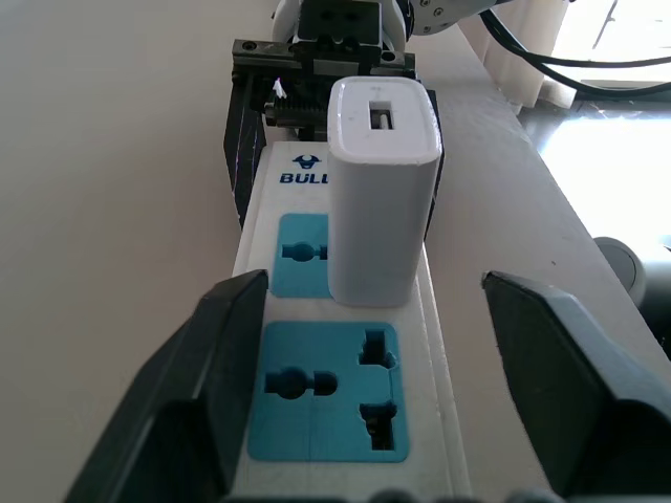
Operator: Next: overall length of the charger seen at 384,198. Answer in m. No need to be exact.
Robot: 0.06 m
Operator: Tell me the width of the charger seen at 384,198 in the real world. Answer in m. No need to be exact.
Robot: 0.02 m
